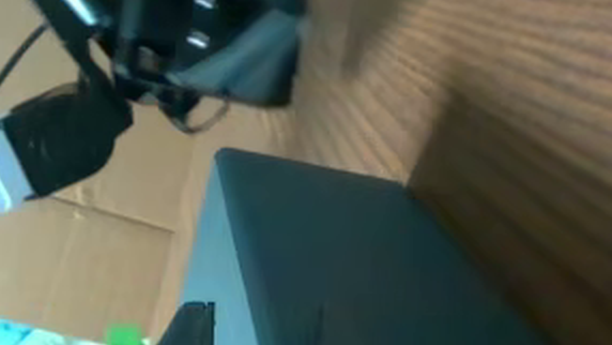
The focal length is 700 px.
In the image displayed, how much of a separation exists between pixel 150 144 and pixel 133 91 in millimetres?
616

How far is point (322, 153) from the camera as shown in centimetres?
42.6

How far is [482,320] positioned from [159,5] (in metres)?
0.231

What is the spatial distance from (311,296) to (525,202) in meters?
0.077

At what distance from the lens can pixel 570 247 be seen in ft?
0.652

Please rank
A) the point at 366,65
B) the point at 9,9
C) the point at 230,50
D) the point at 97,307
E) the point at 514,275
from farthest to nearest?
the point at 97,307
the point at 9,9
the point at 366,65
the point at 230,50
the point at 514,275

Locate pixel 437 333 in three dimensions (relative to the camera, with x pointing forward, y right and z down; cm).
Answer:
(18.9, 3.3, 4.1)

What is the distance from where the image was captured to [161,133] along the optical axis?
1014 mm

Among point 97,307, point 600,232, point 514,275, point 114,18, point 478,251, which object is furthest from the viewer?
point 97,307

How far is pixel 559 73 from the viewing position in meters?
0.216

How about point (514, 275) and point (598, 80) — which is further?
point (514, 275)

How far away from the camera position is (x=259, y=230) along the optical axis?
0.700ft

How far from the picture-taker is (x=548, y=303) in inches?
8.02

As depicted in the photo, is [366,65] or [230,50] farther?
[366,65]

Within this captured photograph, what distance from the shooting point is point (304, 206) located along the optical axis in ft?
0.791

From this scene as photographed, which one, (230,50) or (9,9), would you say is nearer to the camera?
(230,50)

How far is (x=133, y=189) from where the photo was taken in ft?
3.405

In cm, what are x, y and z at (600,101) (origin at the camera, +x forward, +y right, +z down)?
(19.7, 7.8, -2.0)

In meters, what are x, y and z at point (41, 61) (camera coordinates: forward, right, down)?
(0.946, -0.378, -0.158)

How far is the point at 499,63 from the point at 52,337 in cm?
103.0

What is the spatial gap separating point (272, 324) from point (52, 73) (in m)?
0.883

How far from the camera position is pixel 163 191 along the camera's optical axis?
1.048 metres
